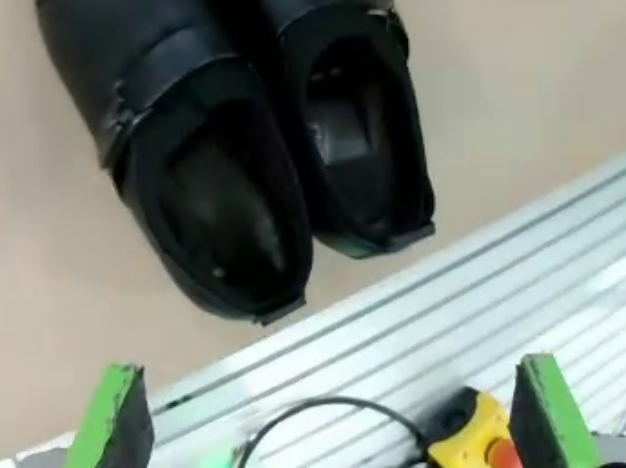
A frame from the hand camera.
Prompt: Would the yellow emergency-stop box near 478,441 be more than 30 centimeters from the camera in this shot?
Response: Yes

